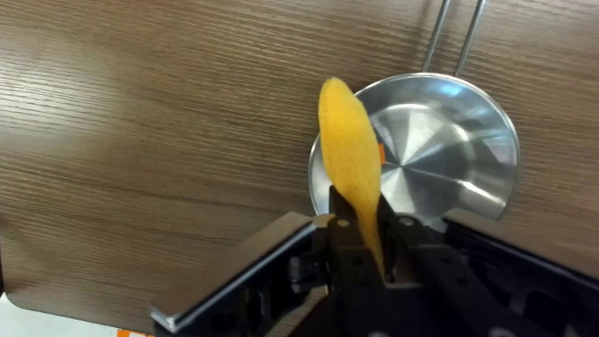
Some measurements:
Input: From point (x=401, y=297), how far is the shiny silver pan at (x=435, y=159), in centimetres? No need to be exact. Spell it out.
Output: seventeen centimetres
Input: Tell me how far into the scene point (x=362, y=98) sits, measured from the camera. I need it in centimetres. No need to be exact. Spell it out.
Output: twenty-three centimetres
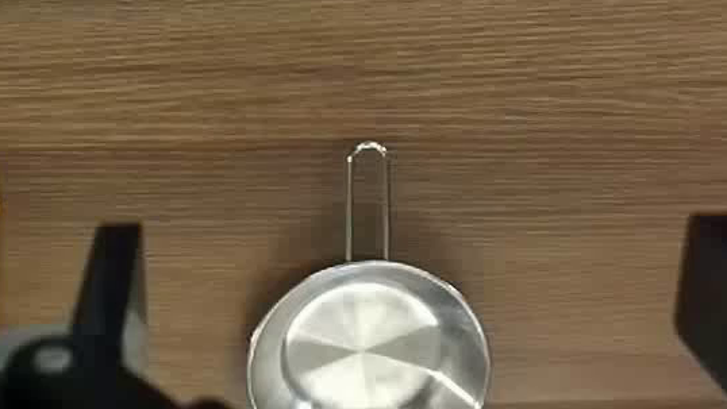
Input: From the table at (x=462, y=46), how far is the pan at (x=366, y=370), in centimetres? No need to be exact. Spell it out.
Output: twenty centimetres
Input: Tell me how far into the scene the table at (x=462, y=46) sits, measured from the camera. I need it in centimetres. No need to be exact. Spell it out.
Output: fifty-three centimetres
